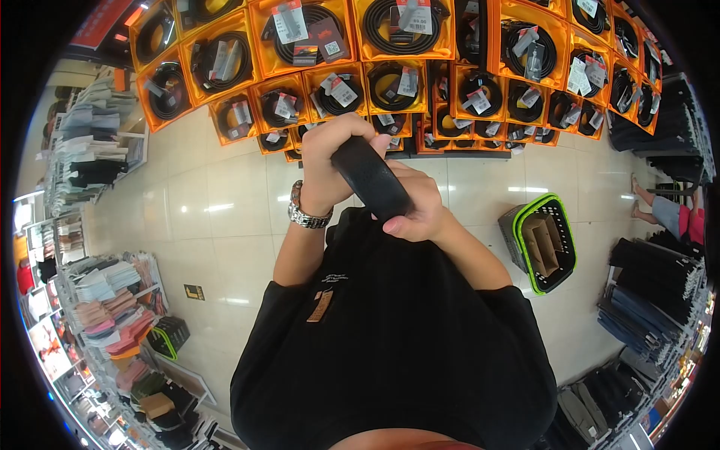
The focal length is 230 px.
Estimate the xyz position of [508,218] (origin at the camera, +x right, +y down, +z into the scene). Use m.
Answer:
(0.839, -0.099, 1.210)

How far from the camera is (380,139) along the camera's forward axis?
0.634 feet

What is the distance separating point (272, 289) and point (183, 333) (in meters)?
2.510

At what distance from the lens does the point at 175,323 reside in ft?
5.561

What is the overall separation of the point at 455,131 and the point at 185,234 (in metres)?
2.246

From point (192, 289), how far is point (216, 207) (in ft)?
3.009

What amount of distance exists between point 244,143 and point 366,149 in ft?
5.147

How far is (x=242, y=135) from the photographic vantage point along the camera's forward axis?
55.2 cm

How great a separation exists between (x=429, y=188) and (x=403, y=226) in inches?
1.90

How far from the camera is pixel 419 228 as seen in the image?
0.234 metres

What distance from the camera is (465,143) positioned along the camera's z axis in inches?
41.47

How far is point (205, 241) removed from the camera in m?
1.673

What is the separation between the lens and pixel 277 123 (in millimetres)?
546

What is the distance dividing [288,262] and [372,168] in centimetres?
21.3

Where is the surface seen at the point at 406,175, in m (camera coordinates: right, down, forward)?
(0.040, -0.062, 0.236)

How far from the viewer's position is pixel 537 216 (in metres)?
1.136

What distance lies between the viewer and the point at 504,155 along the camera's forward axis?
1274 millimetres

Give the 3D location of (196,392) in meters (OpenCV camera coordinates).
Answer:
(-1.997, 1.834, 1.623)
